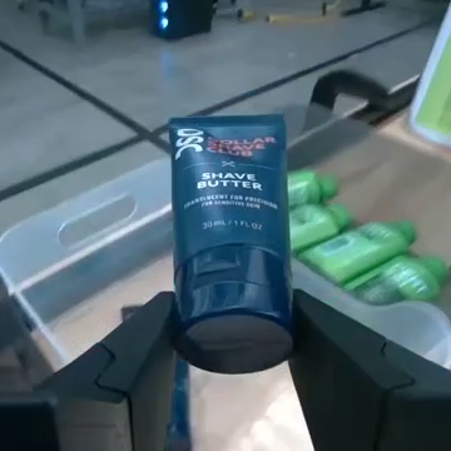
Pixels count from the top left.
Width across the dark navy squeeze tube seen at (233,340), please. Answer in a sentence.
The physical width of the dark navy squeeze tube seen at (233,340) comes out to 30mm.
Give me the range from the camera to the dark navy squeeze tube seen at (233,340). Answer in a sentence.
Seen from the camera, the dark navy squeeze tube seen at (233,340) lies at a depth of 94mm.
